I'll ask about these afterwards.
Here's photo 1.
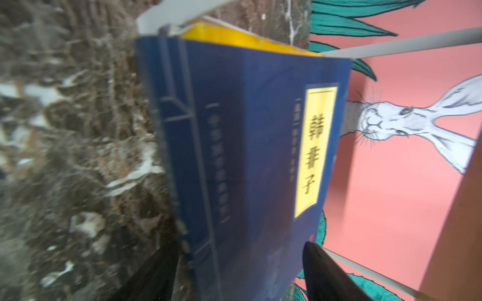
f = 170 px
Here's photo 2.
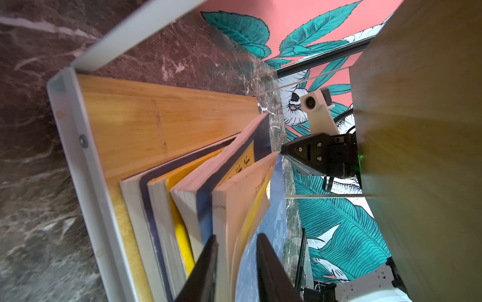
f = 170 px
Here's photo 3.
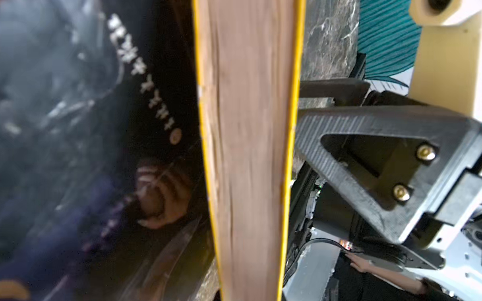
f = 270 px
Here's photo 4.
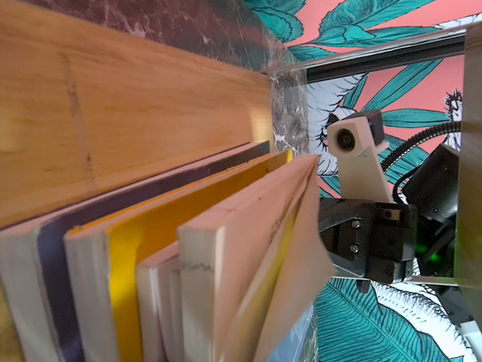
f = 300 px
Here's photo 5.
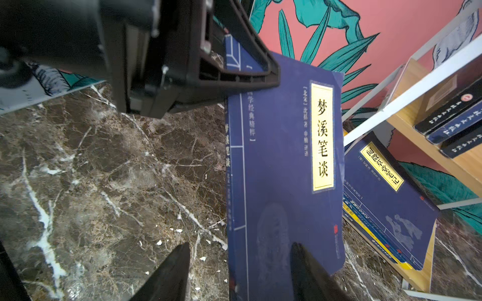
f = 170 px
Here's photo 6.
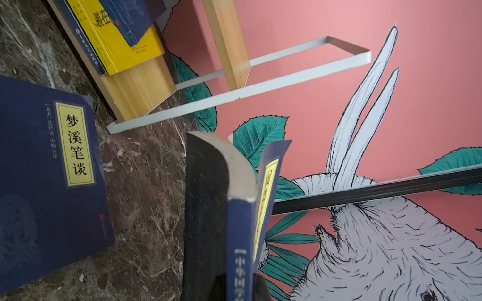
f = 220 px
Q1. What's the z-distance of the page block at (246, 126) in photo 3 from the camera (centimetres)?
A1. 5.6 cm

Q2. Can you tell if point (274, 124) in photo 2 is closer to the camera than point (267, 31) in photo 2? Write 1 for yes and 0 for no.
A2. 0

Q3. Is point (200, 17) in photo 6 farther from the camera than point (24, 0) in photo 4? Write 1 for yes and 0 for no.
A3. 1

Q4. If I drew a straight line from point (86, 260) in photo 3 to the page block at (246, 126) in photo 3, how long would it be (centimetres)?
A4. 5.7 cm

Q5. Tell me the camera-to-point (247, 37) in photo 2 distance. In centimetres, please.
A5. 41.0 cm

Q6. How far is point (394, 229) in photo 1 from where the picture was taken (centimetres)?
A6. 34.3 cm

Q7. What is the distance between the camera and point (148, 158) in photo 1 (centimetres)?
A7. 11.9 cm

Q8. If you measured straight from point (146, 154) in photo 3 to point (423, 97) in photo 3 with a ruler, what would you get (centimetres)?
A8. 16.8 cm

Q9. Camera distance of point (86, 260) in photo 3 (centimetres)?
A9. 7.4 cm

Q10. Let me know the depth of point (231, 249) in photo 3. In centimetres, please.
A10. 6.4 cm

